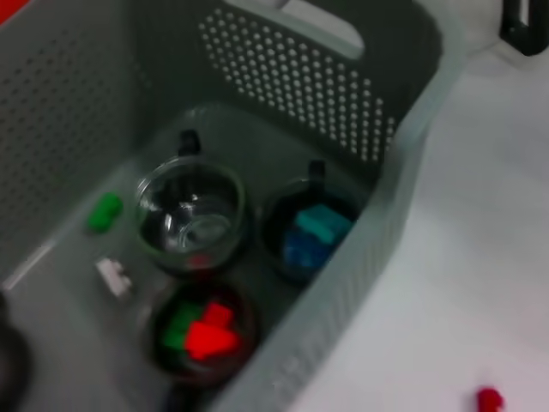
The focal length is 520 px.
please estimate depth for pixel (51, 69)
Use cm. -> around 35.6 cm
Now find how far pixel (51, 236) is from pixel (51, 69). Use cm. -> around 14.7 cm
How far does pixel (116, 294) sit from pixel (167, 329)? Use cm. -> around 6.2 cm
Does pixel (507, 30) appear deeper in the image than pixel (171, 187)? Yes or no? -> yes
